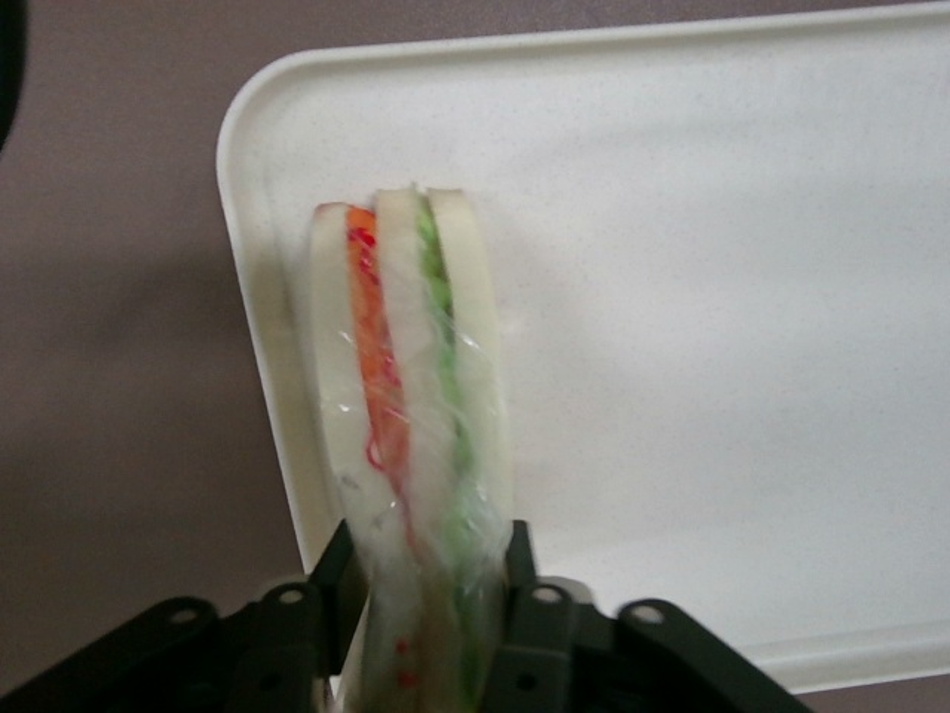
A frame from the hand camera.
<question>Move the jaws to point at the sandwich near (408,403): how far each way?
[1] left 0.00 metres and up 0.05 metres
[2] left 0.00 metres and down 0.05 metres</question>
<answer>1</answer>
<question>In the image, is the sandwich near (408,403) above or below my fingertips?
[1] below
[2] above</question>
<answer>2</answer>
